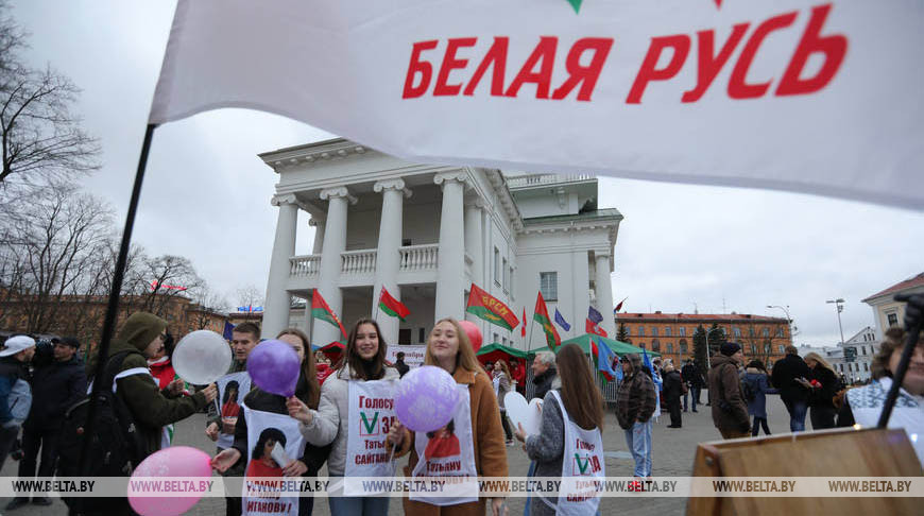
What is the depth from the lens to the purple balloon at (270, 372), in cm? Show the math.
Edges: (273, 339), (273, 394)
Real size parallel to the image plane ≈ 28.5 cm
Apparent size = 394 − 339 = 55 px
Focal length ≈ 440 px
Distance from the camera = focal length × real size / apparent size = 440 × 28.5 / 55 = 228.0 cm
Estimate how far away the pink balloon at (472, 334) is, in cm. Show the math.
Edges: (462, 320), (478, 351)
Real size parallel to the image plane ≈ 37.4 cm
Apparent size = √((478 − 462)² + (351 − 320)²) = 35 px
Distance from the camera = focal length × real size / apparent size = 440 × 37.4 / 35 = 470.2 cm
